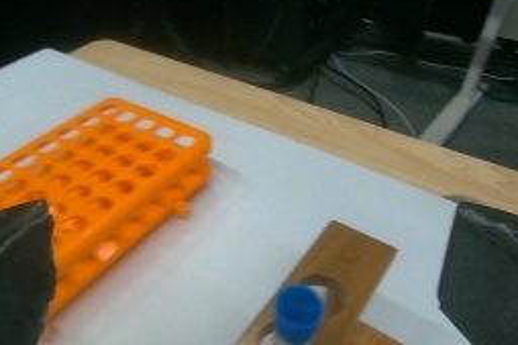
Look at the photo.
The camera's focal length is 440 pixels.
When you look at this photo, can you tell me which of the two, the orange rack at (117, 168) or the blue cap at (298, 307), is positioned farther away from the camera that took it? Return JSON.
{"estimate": "orange rack"}
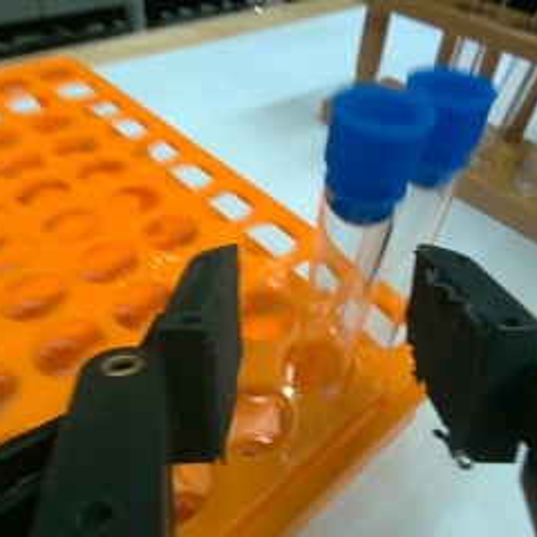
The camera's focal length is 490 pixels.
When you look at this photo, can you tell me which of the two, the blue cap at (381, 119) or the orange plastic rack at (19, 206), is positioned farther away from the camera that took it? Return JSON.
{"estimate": "orange plastic rack"}
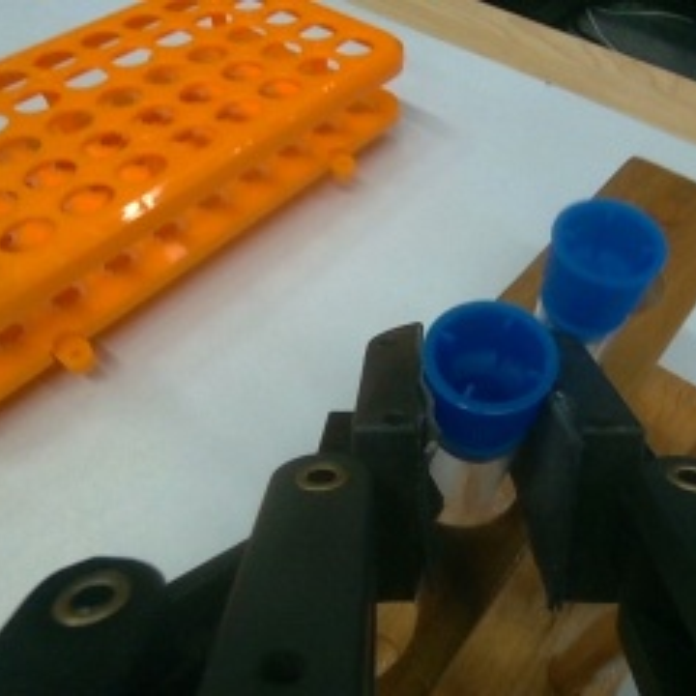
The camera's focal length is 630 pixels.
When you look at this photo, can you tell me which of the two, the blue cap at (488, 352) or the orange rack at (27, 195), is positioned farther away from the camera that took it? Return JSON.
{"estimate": "orange rack"}
